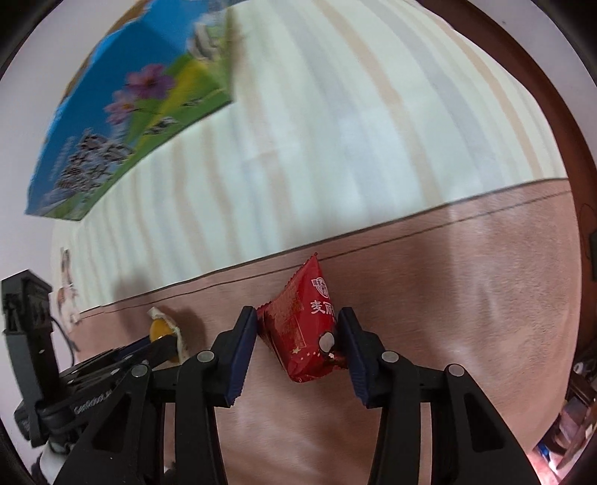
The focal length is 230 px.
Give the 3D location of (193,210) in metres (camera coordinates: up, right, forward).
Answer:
(0.030, -0.075, 0.150)

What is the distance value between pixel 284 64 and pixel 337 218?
13.2cm

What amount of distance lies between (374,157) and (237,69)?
5.59 inches

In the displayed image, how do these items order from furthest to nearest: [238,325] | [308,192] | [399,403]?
1. [308,192]
2. [238,325]
3. [399,403]

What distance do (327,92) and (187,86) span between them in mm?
97

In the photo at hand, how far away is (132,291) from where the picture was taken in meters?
0.173

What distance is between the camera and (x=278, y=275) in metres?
0.139

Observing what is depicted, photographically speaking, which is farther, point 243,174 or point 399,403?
point 243,174

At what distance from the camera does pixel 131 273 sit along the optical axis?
0.560ft

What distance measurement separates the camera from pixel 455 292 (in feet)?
0.394

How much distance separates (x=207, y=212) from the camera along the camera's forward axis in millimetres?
146

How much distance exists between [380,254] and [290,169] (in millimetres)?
74

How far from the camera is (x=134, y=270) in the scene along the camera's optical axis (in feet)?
0.555

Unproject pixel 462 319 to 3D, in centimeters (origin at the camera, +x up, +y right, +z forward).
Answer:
(-4.5, 11.1, 12.0)

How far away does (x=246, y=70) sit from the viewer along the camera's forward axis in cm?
14.3

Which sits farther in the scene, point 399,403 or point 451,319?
point 451,319

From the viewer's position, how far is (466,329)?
120 millimetres

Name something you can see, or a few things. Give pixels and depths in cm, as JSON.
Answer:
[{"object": "cardboard box", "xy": [123, 123], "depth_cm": 11.6}, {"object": "red foil snack packet", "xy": [308, 328], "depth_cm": 9.3}]
